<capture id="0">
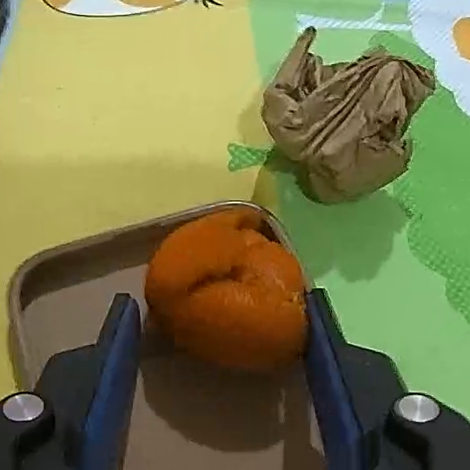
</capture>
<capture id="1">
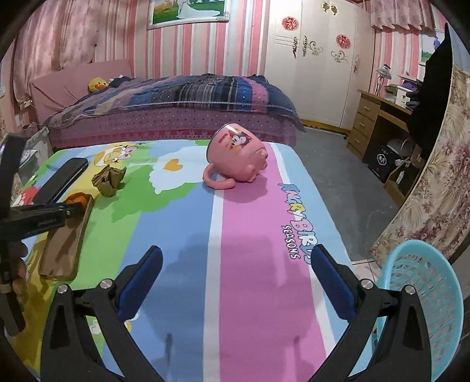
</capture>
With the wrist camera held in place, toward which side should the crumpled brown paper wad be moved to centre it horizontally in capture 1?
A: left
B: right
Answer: B
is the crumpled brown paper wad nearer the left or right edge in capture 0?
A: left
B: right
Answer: B
